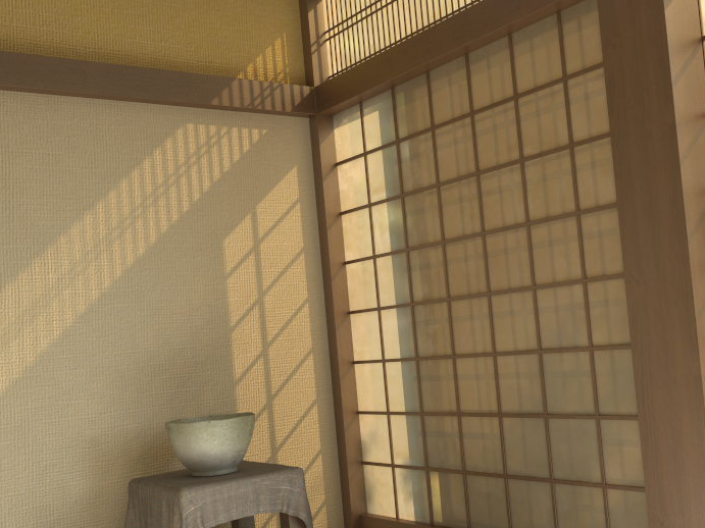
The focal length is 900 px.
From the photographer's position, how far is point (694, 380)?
2.80 meters

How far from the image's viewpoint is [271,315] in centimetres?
436

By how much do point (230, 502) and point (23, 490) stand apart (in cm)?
88

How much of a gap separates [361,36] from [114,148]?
1285 mm

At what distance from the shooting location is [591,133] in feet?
10.7

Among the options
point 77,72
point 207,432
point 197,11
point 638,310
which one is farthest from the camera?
point 197,11

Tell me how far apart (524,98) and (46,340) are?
7.09 ft

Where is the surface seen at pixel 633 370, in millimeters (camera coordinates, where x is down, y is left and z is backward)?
(371, -979, -3105)

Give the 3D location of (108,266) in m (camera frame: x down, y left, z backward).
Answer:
(0.01, 1.05, -3.94)

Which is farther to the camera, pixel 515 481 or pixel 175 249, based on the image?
pixel 175 249

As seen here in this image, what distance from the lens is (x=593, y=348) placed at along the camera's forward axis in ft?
10.6

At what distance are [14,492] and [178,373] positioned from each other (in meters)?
0.83

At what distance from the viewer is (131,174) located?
405 centimetres

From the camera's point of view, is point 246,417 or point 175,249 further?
point 175,249

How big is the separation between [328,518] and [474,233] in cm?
164

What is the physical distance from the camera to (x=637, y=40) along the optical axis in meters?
2.97

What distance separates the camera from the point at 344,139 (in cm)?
453

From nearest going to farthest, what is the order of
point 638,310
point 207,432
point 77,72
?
point 638,310, point 207,432, point 77,72

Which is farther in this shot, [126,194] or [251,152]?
[251,152]

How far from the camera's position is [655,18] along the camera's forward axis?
2908 millimetres

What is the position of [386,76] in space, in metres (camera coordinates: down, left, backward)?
(-0.84, -0.15, -4.10)

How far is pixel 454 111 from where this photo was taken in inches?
152

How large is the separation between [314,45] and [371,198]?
87 centimetres
